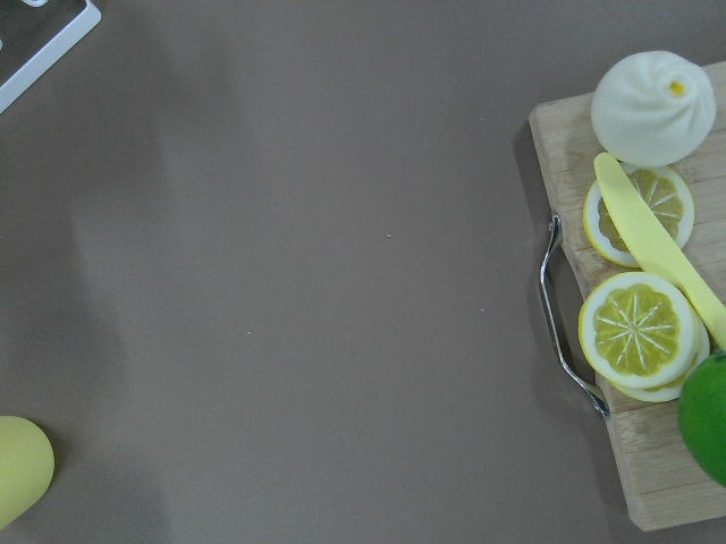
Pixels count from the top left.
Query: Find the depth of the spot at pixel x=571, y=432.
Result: 30.2 cm
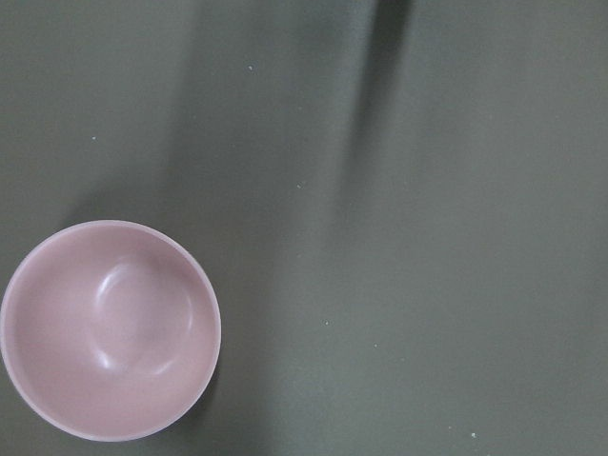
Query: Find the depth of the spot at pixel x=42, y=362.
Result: 28.2 cm
